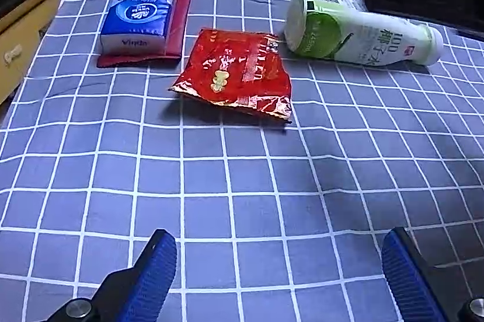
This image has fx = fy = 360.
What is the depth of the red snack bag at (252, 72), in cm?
27.2
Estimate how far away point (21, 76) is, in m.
1.10
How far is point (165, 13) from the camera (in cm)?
26.4
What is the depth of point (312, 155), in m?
0.23
